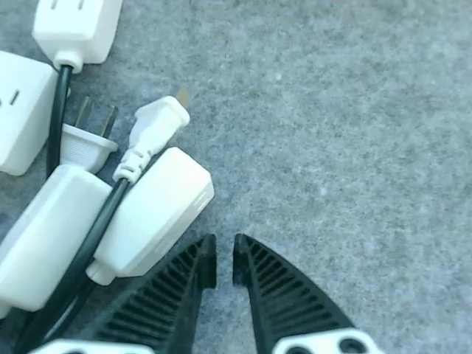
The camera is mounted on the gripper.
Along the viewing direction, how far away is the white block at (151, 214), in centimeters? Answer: I'd estimate 11.6 centimeters.
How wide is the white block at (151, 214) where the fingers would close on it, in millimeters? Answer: The white block at (151, 214): about 24 millimeters.
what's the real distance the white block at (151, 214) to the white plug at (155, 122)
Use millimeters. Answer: I get 39 millimeters.
